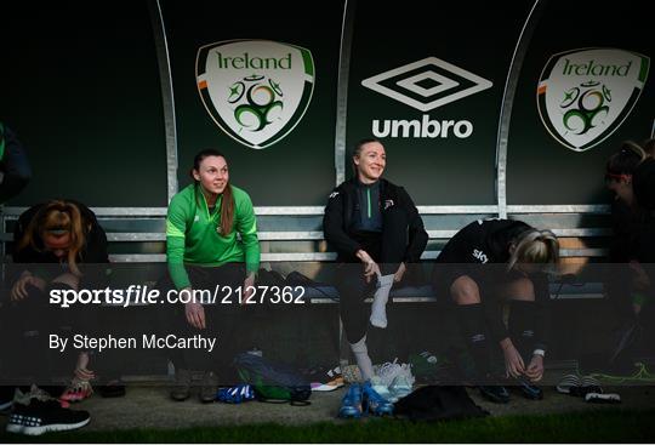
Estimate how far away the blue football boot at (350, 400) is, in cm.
809.4
